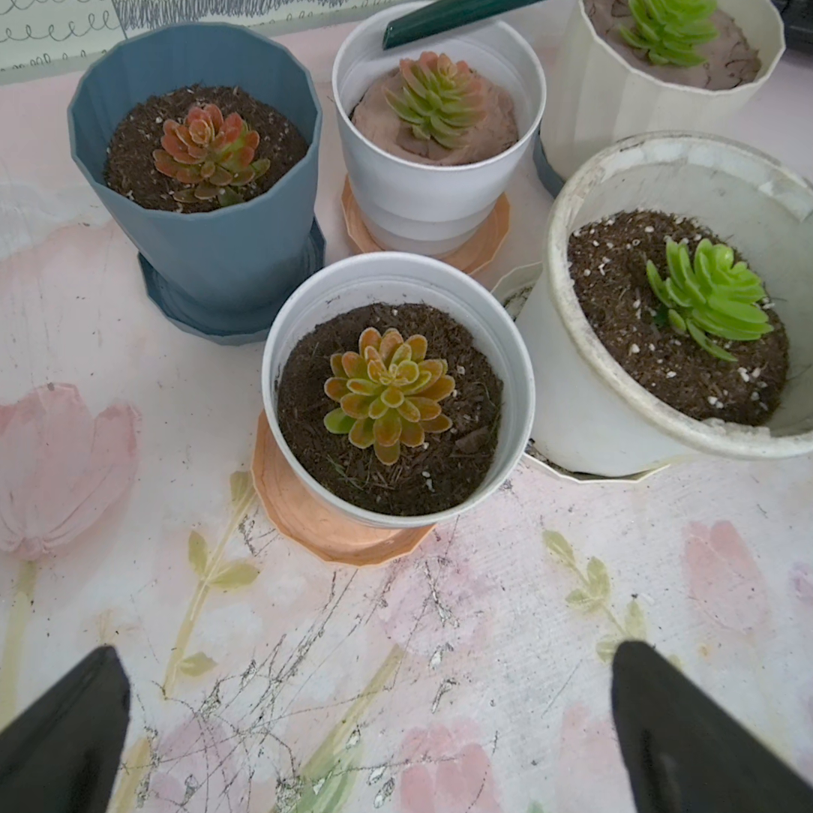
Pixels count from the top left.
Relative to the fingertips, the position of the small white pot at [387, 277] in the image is higher.
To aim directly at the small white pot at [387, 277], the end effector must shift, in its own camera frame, up.
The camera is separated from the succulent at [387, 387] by 0.238 m.
